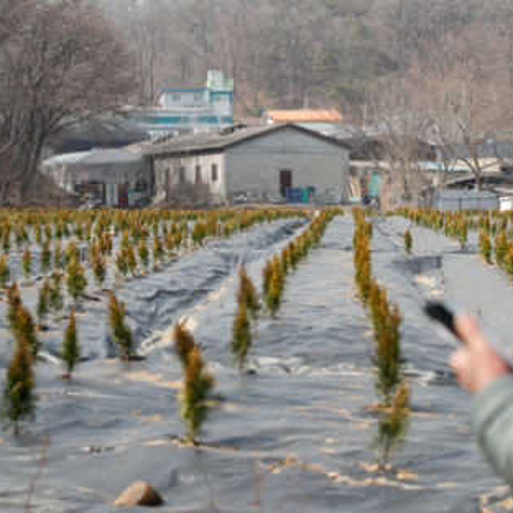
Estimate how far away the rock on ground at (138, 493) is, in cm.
370.5
